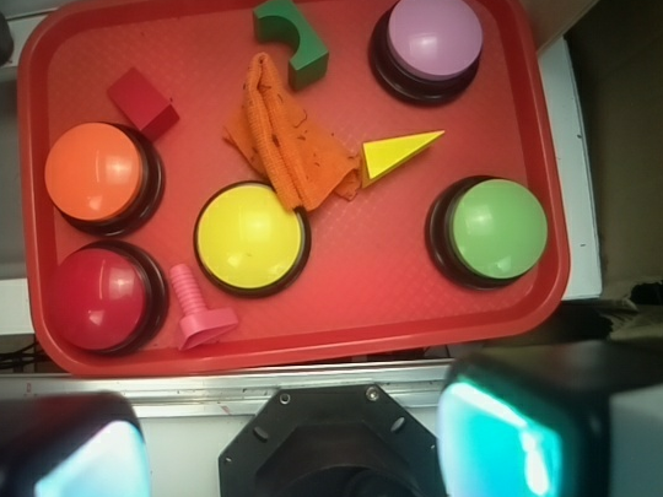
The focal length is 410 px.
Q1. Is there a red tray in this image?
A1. yes

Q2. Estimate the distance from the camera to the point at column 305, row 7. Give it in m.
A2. 0.335

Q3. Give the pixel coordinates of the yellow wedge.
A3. column 398, row 155

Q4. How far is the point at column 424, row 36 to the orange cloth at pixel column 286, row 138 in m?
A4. 0.131

